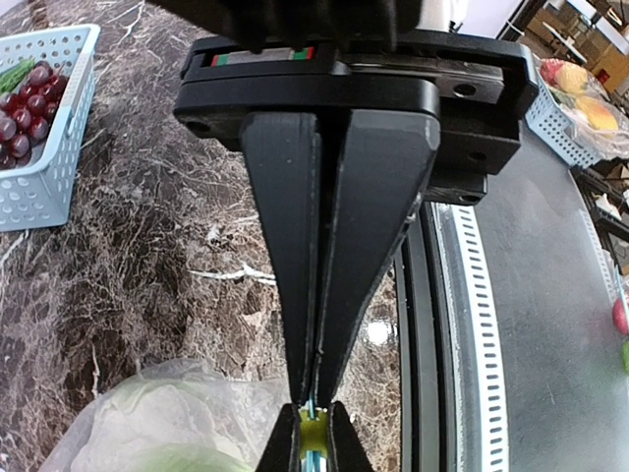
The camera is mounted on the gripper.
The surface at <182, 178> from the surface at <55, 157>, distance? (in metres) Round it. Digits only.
0.12
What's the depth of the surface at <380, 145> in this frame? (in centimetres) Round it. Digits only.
7
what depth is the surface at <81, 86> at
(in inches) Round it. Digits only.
9
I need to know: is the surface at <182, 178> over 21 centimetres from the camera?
yes
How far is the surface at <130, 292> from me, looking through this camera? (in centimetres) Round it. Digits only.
23
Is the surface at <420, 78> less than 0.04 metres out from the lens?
no
